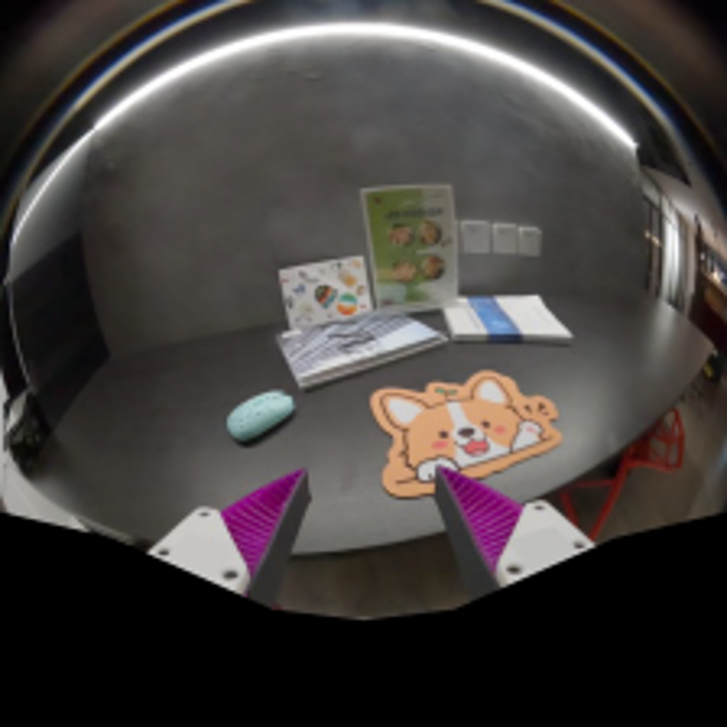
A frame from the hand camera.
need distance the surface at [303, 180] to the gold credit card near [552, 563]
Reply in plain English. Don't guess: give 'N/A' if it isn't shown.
N/A
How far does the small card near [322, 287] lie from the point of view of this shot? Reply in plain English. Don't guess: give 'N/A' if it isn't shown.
Its depth is about 0.666 meters.
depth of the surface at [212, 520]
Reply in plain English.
About 0.087 meters.
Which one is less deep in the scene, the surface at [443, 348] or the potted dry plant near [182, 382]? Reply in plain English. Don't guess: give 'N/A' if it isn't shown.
N/A
